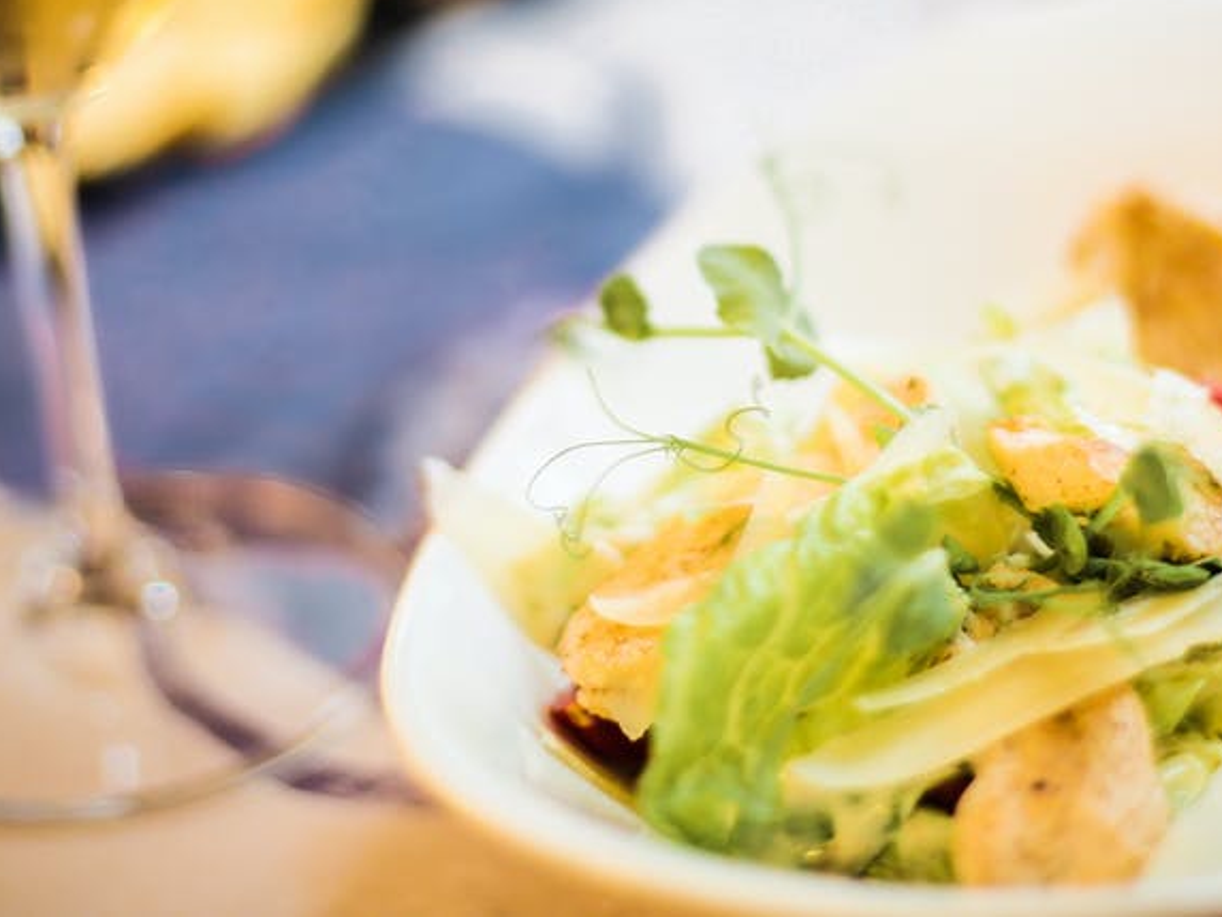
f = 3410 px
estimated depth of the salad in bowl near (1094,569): 16 inches.
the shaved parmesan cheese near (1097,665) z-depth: 16 inches.
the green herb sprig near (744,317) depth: 18 inches.
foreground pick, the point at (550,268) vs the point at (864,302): The point at (864,302).
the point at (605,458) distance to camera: 19 inches.
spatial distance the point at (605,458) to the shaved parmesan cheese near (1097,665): 4 inches.
